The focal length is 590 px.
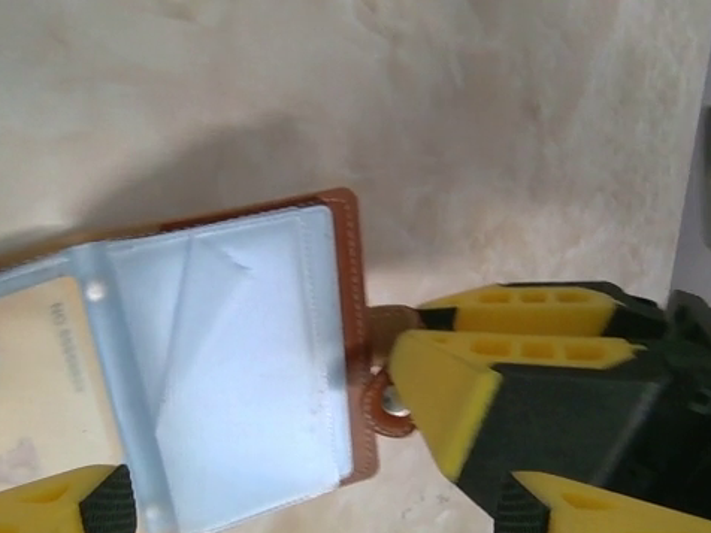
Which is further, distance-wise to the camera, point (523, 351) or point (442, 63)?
point (442, 63)

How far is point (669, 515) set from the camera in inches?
3.01

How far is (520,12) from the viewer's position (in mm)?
314

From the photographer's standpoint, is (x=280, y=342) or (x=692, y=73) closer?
(x=280, y=342)

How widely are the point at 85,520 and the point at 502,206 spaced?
0.947 feet

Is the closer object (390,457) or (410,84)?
(410,84)

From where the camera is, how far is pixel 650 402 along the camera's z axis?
0.452ft

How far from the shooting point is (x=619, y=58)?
1.420 feet

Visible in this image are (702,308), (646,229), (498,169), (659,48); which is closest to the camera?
(702,308)

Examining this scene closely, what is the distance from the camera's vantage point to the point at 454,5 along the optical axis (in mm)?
269

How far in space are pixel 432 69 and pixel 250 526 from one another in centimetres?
20.3

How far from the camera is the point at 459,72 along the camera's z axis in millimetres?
279

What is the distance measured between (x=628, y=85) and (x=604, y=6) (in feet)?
0.255

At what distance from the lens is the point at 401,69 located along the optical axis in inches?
9.66

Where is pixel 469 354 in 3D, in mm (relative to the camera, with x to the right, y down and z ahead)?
(30, 23, 156)

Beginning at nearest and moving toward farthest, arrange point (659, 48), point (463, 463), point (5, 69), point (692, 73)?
point (5, 69) < point (463, 463) < point (659, 48) < point (692, 73)

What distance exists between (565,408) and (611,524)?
0.235 feet

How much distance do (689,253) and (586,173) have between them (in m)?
0.325

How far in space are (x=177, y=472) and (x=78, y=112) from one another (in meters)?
0.103

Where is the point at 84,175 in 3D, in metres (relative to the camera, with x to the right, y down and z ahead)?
(-0.071, -0.024, 0.150)

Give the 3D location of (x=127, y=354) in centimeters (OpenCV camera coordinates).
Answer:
(-6.0, 2.3, 15.1)

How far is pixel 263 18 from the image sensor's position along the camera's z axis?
0.188 meters

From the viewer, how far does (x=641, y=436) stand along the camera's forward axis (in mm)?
144
